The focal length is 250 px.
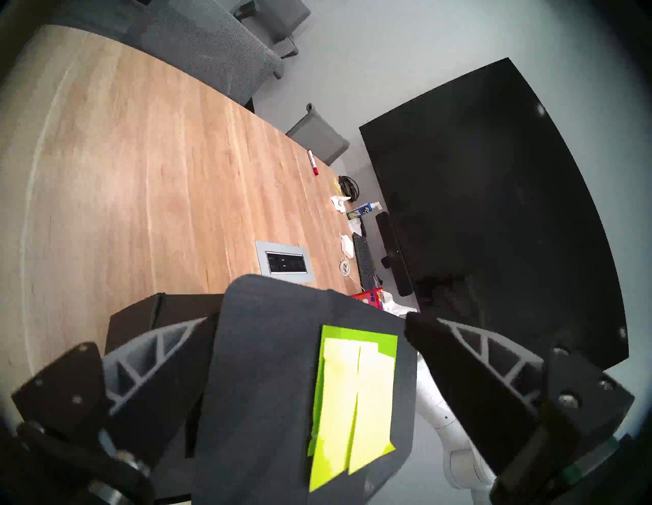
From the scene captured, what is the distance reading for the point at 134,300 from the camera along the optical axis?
1.128 ft

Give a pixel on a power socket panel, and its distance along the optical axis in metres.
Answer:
(283, 267), 0.707 metres

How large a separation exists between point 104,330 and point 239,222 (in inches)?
14.86

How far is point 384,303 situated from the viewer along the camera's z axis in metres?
1.025

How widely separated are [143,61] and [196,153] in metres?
0.268

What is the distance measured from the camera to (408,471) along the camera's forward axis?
128.9 cm

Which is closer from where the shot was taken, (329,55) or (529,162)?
(529,162)

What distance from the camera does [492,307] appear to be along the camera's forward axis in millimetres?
1066

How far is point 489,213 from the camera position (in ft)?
3.603

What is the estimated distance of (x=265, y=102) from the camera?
202.0 centimetres

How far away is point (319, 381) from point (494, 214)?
4.183 ft

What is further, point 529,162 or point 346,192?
point 346,192

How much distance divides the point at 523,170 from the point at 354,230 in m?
0.869

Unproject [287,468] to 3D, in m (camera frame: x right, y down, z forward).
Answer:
(-0.017, 0.102, 0.101)

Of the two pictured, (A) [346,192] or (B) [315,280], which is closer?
(B) [315,280]

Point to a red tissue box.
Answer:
(369, 296)

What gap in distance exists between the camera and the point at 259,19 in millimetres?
1546

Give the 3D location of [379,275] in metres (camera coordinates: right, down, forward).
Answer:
(0.328, 0.146, 1.479)

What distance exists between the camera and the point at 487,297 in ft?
3.550
